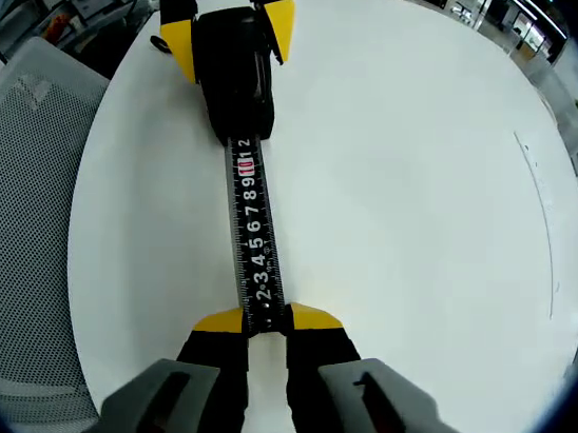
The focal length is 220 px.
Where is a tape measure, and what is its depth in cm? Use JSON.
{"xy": [258, 274], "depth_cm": 11.9}
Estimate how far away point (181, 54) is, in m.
0.115
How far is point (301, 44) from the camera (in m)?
0.205
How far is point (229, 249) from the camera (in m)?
0.137
